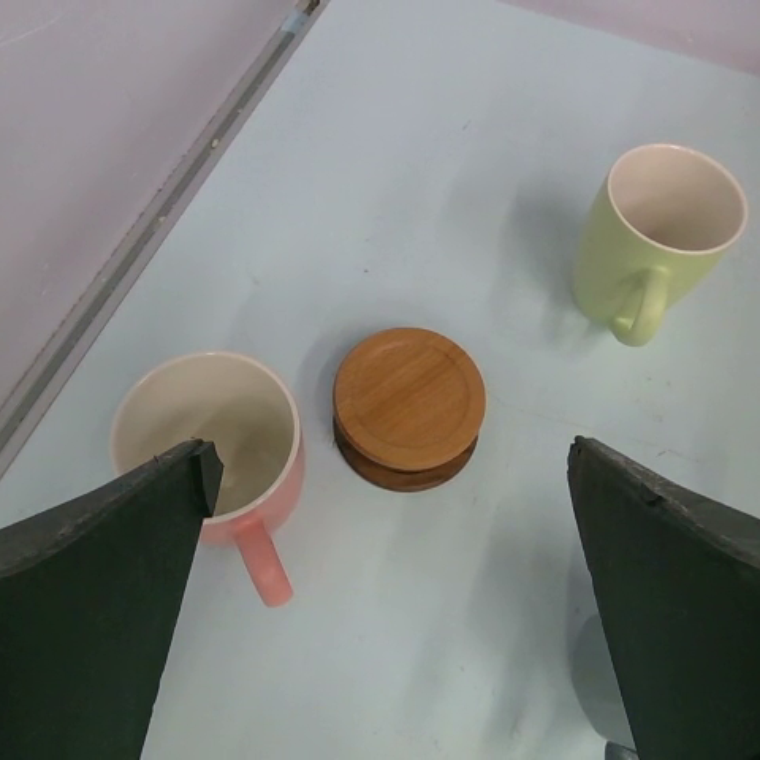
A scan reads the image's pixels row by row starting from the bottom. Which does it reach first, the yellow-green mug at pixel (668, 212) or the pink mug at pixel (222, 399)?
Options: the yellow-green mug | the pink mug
the pink mug

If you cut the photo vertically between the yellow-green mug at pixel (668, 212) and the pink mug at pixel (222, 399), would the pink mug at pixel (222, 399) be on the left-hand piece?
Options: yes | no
yes

